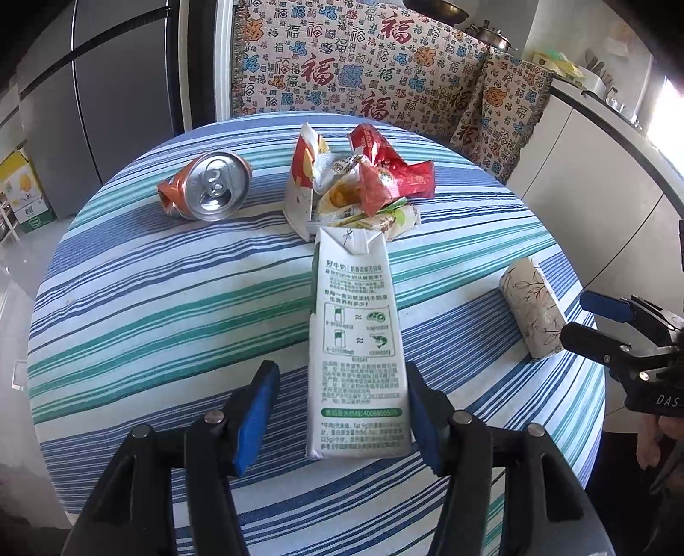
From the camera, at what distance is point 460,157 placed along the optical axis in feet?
1.30

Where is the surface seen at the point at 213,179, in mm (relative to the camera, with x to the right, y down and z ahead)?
(-88, -81, 158)

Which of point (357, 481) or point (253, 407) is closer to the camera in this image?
point (253, 407)

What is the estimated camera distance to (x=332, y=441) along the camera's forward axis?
0.08 metres

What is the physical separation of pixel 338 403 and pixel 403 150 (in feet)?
1.24

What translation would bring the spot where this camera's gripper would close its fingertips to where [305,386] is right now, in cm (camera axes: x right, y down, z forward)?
(-1.8, 1.8, 1.1)

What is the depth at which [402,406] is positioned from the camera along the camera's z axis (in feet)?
0.30

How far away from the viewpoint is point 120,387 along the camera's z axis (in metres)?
0.11

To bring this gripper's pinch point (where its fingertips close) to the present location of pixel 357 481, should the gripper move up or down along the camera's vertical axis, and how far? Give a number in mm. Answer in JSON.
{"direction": "down", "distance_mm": 66}

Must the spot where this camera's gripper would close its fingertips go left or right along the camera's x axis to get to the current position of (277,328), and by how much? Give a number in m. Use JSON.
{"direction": "left", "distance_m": 0.037}

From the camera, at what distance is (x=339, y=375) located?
97 millimetres

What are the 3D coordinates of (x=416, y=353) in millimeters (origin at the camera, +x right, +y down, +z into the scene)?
(52, 39, 167)

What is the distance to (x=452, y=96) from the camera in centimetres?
77.5

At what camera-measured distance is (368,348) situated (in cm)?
10.5

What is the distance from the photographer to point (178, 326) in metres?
0.14

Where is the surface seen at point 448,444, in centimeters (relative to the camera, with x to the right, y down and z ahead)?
(3.3, 4.5, 6.4)

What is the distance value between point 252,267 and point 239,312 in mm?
37

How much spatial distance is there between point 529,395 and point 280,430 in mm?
188

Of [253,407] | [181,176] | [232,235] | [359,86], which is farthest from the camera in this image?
[359,86]

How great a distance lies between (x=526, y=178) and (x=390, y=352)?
101.3 centimetres

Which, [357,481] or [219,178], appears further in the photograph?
[219,178]

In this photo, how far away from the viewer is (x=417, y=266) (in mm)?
211

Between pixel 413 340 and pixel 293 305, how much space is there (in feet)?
0.28

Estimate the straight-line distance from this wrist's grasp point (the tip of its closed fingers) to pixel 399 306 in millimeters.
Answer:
75

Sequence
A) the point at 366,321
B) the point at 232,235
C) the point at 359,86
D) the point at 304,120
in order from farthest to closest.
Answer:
1. the point at 359,86
2. the point at 304,120
3. the point at 232,235
4. the point at 366,321

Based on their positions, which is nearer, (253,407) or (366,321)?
(253,407)

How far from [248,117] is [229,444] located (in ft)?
1.49
